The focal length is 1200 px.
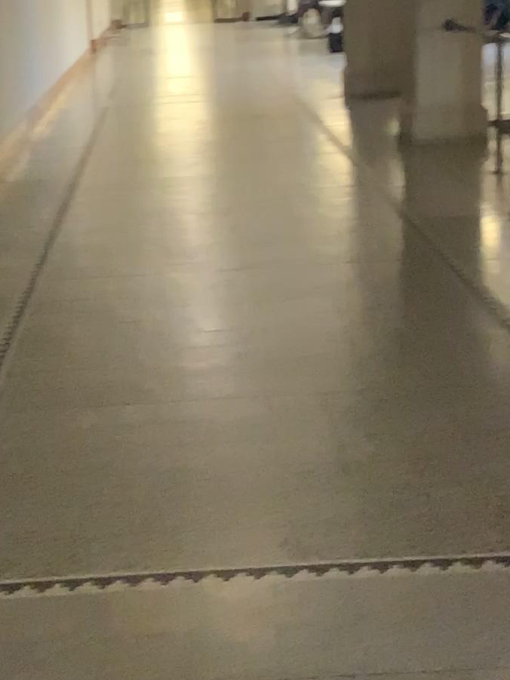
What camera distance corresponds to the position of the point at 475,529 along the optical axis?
11.0ft

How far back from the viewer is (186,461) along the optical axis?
151 inches

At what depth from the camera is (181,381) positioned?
4.48 metres

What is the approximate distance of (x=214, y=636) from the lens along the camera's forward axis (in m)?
2.89

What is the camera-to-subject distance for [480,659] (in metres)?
2.79

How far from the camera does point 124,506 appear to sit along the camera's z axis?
3.55 metres

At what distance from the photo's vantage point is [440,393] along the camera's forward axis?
4297 millimetres

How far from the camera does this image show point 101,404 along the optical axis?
4.30 m
